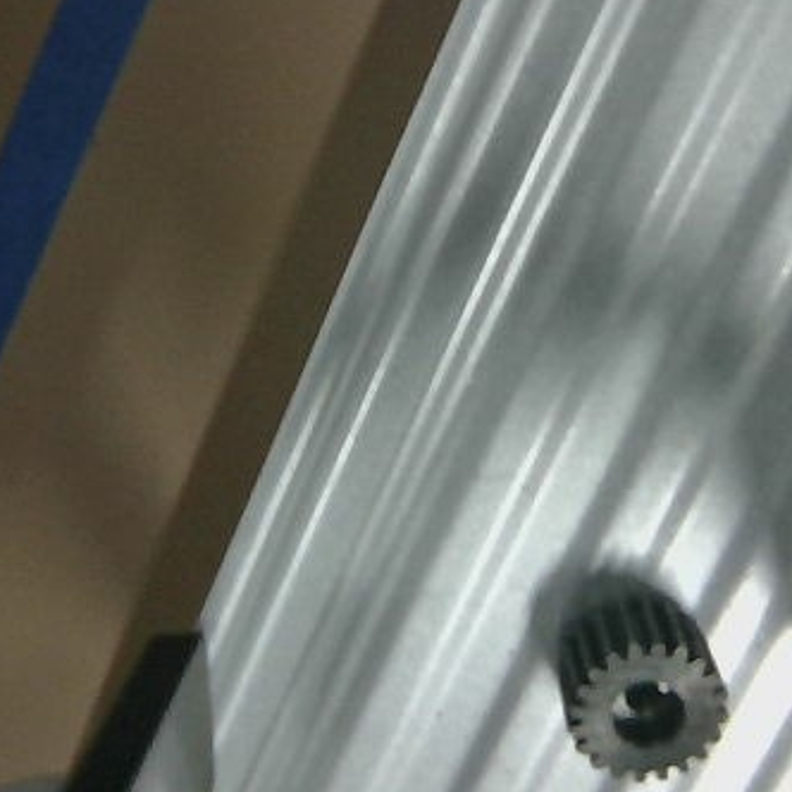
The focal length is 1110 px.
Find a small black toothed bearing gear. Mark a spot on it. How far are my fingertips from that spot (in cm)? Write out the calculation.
Where the fingertips would meet: pixel (534, 657), depth ≈ 16.0 cm
Small black toothed bearing gear: pixel (642, 685), depth ≈ 15.7 cm
Ahead = object depth − fingertip depth = 15.7 − 16.0 = -0.3 cm
Right of the fingertips ≈ 1.5 cm
Down from the fingertips ≈ 0.3 cm
Distance = √(ahead² + right² + down²) = √((-0.3)² + 1.5² + 0.3²) = 1.6 cm
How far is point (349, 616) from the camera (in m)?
0.16
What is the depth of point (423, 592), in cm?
15.9
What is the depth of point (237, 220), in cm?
14.8
